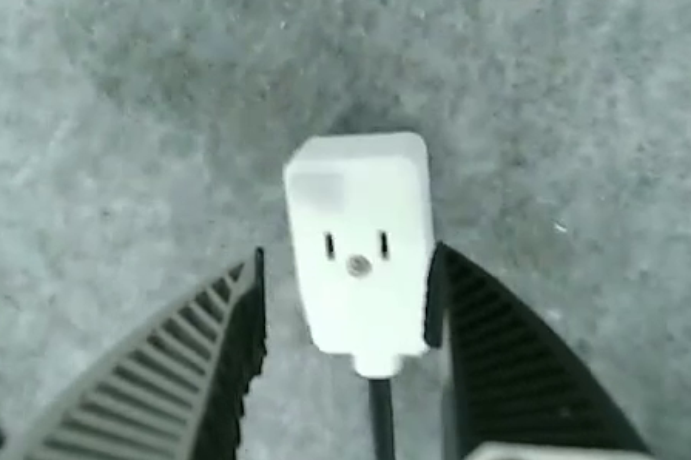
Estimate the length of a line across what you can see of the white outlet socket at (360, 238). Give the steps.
Physical size ~ 6.3 cm
Edges: (353, 135), (371, 378)
Apparent size = sqrt((371 - 353)**2 + (378 - 135)**2) = 244 px
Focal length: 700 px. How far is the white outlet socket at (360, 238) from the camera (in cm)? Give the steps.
Depth = focal length * physical size / apparent size = 700 * 6.3 / 244 = 18.1 cm
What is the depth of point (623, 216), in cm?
16.8
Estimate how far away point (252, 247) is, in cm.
18.8
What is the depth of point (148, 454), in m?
0.081
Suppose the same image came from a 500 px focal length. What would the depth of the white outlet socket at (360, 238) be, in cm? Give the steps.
Depth = focal length * physical size / apparent size = 500 * 6.3 / 244 = 12.9 cm
